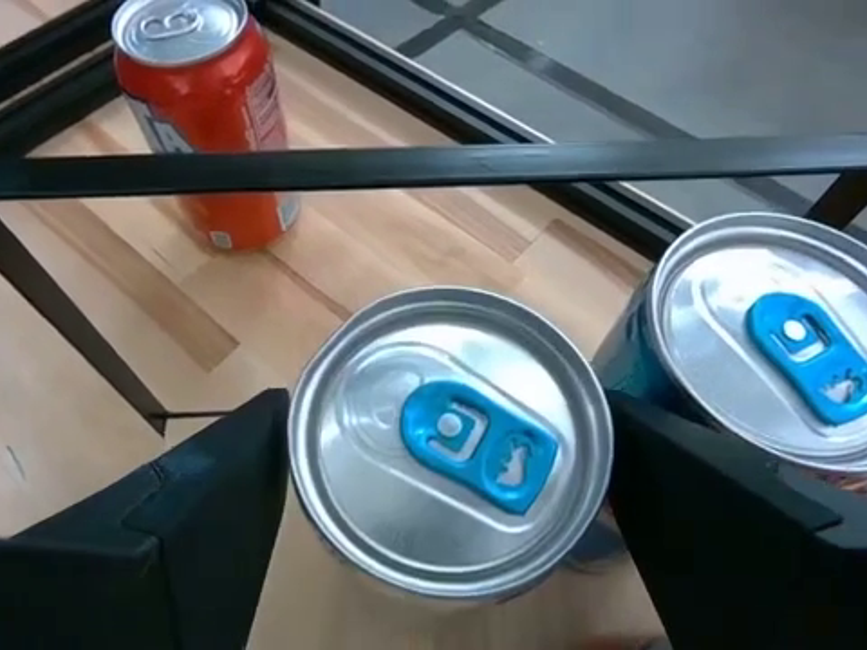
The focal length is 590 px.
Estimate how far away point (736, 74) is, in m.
1.676
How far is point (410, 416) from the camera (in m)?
0.094
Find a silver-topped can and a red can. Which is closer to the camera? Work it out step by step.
Silver-topped can: pixel (450, 434), depth ≈ 9.3 cm
Red can: pixel (194, 53), depth ≈ 23.2 cm
Compare the depths: 9.3 < 23.2
Answer: silver-topped can
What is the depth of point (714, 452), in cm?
7.8
